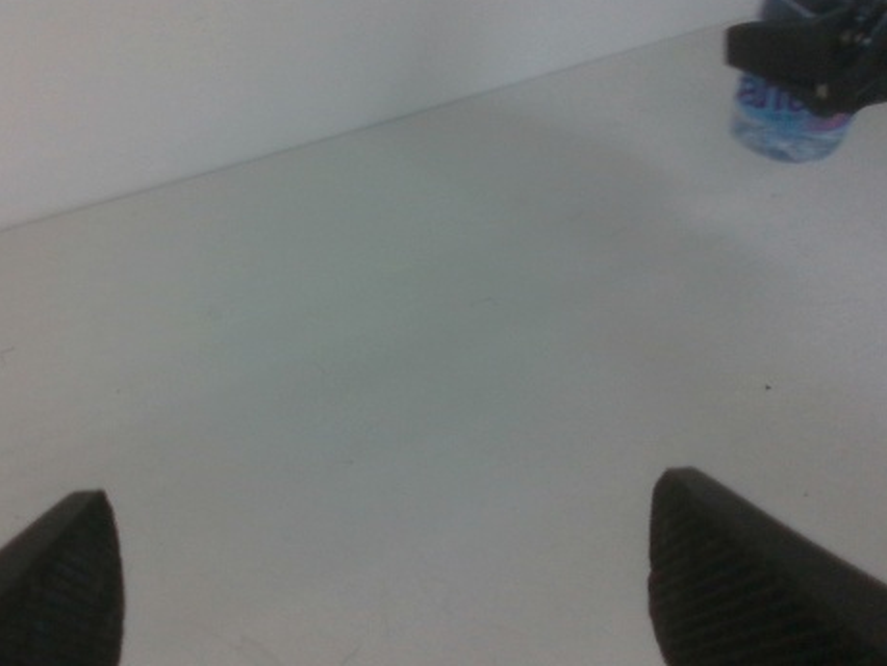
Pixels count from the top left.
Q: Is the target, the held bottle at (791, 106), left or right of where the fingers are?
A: right
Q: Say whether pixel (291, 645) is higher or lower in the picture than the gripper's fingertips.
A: lower
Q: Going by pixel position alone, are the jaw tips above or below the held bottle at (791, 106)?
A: below
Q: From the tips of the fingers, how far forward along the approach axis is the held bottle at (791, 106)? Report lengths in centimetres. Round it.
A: 38
